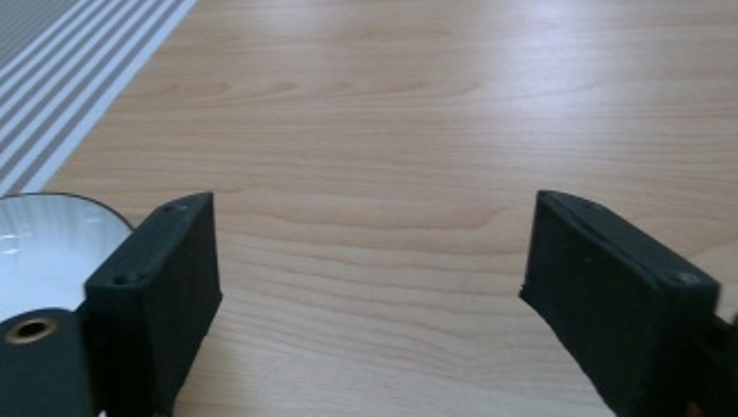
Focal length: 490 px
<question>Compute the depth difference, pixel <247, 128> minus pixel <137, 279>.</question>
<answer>Compared with pixel <137, 279>, pixel <247, 128> is farther from the lens by 228 mm.</answer>
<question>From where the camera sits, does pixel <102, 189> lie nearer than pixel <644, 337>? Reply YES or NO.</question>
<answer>NO.</answer>
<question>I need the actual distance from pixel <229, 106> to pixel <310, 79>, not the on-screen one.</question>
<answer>The 3D distance between pixel <229, 106> and pixel <310, 79> comes to 56 mm.</answer>
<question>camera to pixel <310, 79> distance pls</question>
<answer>The range from the camera to pixel <310, 79> is 322 mm.</answer>
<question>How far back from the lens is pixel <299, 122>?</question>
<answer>Seen from the camera, pixel <299, 122> lies at a depth of 294 mm.</answer>
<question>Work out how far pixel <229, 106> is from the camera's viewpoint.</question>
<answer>Looking through the camera, pixel <229, 106> is about 315 mm away.</answer>
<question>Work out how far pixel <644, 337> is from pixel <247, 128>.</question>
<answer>The actual distance between pixel <644, 337> and pixel <247, 128> is close to 260 mm.</answer>
